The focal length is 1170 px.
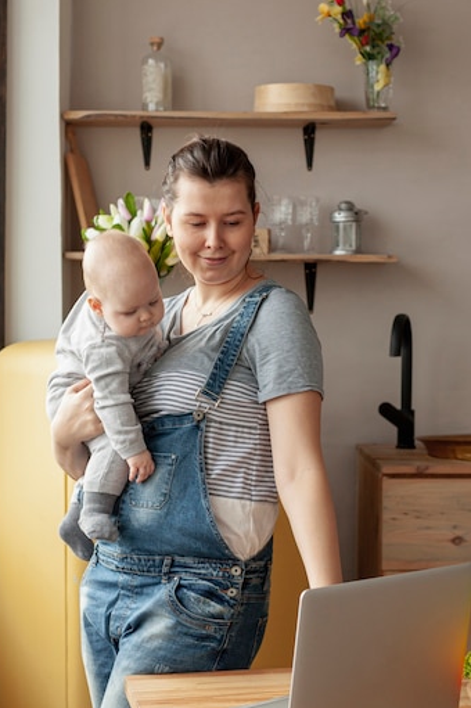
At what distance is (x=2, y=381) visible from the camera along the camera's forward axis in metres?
3.17

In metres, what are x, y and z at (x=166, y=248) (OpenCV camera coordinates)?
(-0.16, -0.25, 2.79)

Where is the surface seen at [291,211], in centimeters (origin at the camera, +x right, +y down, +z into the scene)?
(17, -44, 363)

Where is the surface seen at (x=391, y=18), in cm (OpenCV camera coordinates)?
(47, -102, 355)

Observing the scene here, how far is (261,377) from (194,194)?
0.98 ft

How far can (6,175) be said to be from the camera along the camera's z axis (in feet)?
11.1

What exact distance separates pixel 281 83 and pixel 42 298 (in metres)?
1.00

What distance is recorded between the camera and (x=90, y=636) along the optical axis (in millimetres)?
1834

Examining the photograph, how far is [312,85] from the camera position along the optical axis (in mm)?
3522

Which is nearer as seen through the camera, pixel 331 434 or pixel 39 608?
pixel 39 608

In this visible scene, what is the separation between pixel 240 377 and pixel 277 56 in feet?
7.15

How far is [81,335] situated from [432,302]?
2017 mm

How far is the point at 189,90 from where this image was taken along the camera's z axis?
3679 millimetres

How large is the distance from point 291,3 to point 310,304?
951mm

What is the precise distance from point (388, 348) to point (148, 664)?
2206 millimetres

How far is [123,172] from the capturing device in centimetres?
367

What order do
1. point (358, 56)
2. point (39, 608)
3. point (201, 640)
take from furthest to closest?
point (358, 56)
point (39, 608)
point (201, 640)

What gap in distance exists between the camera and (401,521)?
10.6ft

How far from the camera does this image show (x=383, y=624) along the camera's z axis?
1.36 metres

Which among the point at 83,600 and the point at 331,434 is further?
the point at 331,434

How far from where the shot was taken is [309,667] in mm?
1299

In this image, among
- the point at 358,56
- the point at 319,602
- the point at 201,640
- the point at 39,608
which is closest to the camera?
the point at 319,602
